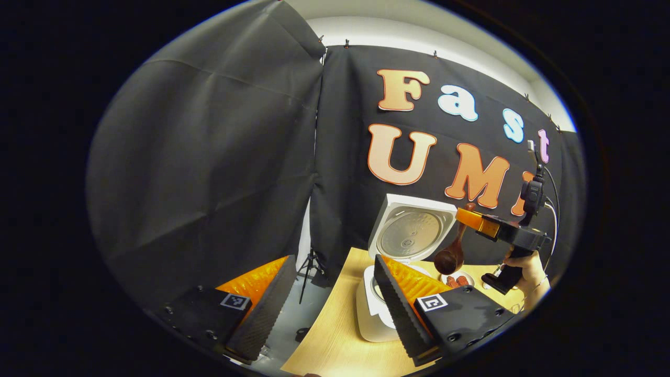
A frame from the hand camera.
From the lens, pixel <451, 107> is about 58.3 cm away.
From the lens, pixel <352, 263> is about 69.3 cm away.
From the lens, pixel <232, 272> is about 45.5 cm away.
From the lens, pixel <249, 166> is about 48.0 cm away.
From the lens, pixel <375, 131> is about 76.5 cm away.
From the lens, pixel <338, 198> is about 94.9 cm away.
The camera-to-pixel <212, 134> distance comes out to 31.5 cm.
